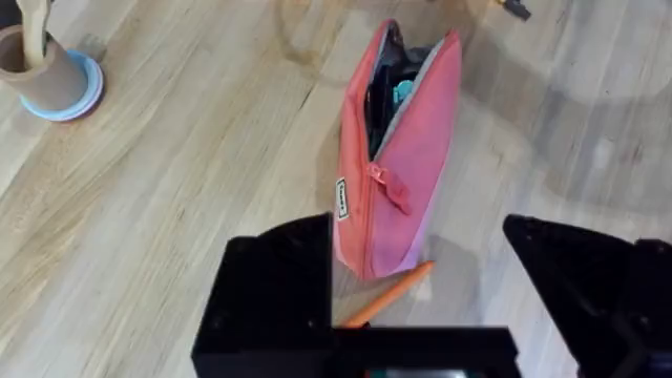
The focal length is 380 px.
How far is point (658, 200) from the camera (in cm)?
38.1
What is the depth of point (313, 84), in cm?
41.2
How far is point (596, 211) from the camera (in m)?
0.378
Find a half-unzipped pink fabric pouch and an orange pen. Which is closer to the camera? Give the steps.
Half-unzipped pink fabric pouch: pixel (404, 158), depth ≈ 31.5 cm
Orange pen: pixel (387, 296), depth ≈ 35.2 cm
Compare the depths: 31.5 < 35.2
Answer: half-unzipped pink fabric pouch
